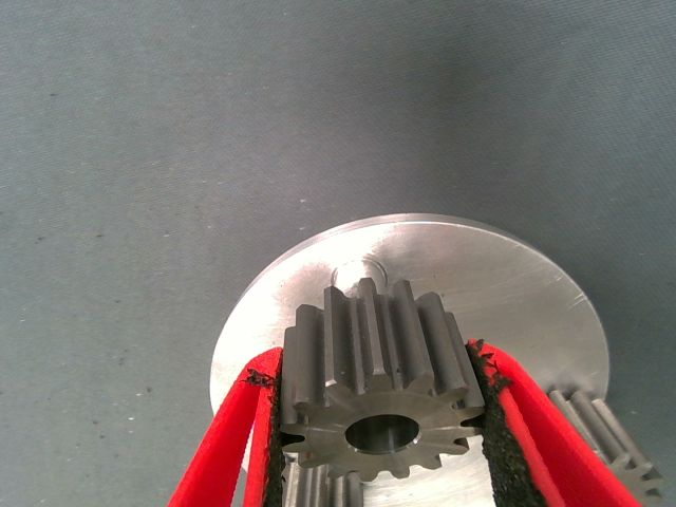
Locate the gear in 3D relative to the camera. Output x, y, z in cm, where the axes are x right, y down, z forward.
(0.7, 2.8, 7.7)

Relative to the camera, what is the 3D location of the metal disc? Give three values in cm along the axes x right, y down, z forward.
(5.2, 1.6, 12.7)

